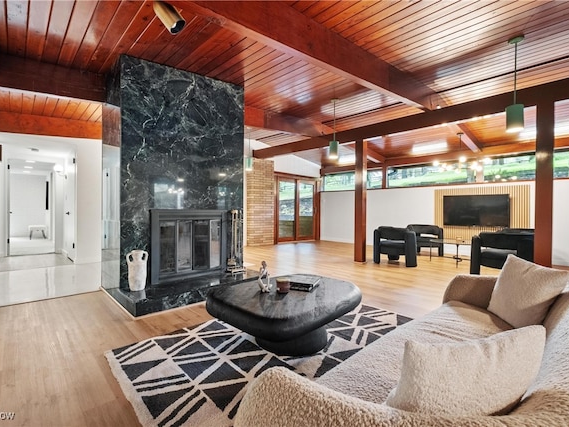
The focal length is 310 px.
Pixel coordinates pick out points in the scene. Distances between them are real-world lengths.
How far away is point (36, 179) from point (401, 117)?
12.5 metres

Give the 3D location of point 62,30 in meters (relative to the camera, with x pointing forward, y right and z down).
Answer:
(2.86, -2.09, -1.72)

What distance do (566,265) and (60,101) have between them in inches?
369

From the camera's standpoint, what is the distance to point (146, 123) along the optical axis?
354cm

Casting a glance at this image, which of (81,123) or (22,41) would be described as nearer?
(22,41)

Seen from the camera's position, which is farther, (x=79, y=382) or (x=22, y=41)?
(x=22, y=41)

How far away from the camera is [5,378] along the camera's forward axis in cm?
195

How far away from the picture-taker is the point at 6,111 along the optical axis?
510cm

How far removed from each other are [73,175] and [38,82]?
10.4 ft

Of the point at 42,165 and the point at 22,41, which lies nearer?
the point at 22,41

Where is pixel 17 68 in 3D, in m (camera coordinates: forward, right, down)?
(3.37, -2.97, -1.61)

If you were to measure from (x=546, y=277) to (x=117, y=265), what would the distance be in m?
3.86

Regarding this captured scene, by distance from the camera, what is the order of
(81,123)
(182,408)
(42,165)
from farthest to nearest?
(42,165), (81,123), (182,408)

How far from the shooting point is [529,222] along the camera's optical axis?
6600 mm

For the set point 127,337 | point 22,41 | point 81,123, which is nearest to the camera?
point 127,337

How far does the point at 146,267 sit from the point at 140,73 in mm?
2218

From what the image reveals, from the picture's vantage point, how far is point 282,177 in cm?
965

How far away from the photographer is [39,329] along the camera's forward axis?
270 centimetres

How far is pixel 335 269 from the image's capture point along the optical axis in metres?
5.51

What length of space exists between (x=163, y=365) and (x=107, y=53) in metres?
3.24

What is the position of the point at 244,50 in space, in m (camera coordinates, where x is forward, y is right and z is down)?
(3.32, -0.43, -1.76)

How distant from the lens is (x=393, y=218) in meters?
8.76

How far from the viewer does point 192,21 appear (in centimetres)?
276
